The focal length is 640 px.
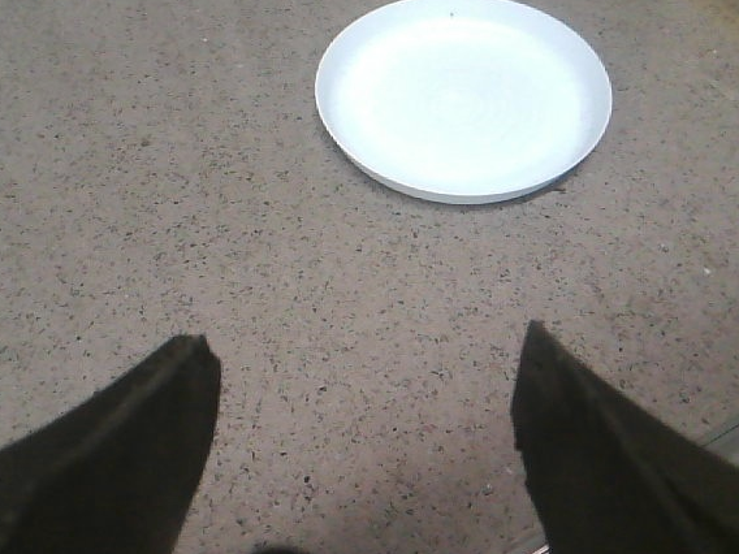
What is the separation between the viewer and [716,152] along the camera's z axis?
0.39 meters

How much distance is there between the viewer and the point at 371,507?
284 mm

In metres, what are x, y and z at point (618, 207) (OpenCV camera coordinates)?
(0.143, -0.040, 0.367)

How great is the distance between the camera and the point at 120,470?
0.277 feet

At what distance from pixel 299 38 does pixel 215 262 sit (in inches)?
7.69

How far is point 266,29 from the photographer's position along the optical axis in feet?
1.50

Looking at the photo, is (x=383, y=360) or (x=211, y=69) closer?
(x=383, y=360)

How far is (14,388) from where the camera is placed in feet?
1.03

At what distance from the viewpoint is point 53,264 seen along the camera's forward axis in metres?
0.35

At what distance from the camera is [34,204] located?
37.3 centimetres

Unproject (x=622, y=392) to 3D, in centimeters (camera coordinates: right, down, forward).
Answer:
(12.1, 5.5, 31.0)

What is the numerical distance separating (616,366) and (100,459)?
0.28 metres

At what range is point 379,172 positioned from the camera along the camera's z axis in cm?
35.7

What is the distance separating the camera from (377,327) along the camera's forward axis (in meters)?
0.33

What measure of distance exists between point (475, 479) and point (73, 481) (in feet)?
0.79

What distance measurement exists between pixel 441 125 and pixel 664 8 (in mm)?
211

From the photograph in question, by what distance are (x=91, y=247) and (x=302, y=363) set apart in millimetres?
141

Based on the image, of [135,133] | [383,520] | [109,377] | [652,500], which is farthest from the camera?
[135,133]

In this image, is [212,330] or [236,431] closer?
[236,431]

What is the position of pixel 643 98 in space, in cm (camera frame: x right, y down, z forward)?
(17.9, -11.7, 41.4)

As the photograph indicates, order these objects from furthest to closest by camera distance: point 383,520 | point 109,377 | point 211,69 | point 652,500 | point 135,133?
point 211,69 > point 135,133 > point 109,377 > point 383,520 > point 652,500

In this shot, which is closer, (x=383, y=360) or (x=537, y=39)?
(x=383, y=360)

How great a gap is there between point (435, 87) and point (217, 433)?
10.05 inches
